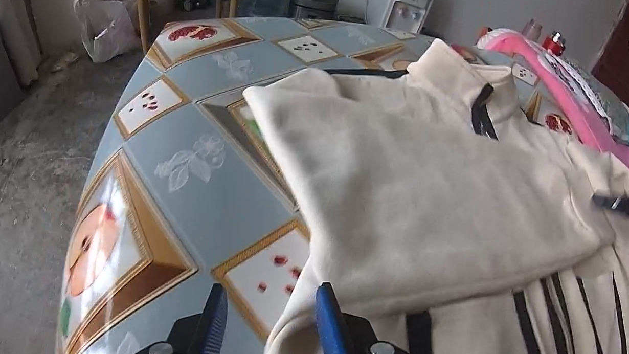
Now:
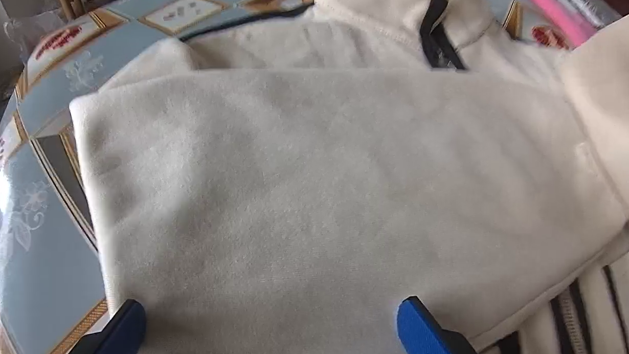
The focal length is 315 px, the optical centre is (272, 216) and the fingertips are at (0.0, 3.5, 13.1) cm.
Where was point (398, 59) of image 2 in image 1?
[456, 122]
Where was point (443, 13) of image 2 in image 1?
[488, 97]
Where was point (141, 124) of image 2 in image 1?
[313, 119]
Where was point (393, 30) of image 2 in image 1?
[456, 103]
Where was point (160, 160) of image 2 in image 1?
[330, 145]
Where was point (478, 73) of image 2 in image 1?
[504, 141]
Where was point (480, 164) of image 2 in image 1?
[502, 194]
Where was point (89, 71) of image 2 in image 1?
[239, 68]
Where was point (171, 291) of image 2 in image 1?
[351, 219]
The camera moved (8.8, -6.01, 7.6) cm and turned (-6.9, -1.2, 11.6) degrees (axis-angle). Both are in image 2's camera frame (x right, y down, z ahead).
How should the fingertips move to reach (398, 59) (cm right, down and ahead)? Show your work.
In image 1: (456, 122)
Lens distortion: too large to triangulate
Estimated depth ≈ 19.0 cm
Right of the camera ≈ 8.9 cm
Down from the camera ≈ -11.1 cm
Offset = (right, down, depth) − fingertips = (8.9, -11.1, 19.0) − (0.0, 3.5, 13.1) = (8.9, -14.6, 5.9) cm
Between the fingers? no
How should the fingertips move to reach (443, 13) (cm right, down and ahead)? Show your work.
In image 1: (488, 97)
Lens distortion: too large to triangulate
Estimated depth ≈ 18.6 cm
Right of the camera ≈ 13.7 cm
Down from the camera ≈ -16.2 cm
Offset = (right, down, depth) − fingertips = (13.7, -16.2, 18.6) − (0.0, 3.5, 13.1) = (13.7, -19.7, 5.5) cm
Between the fingers? no
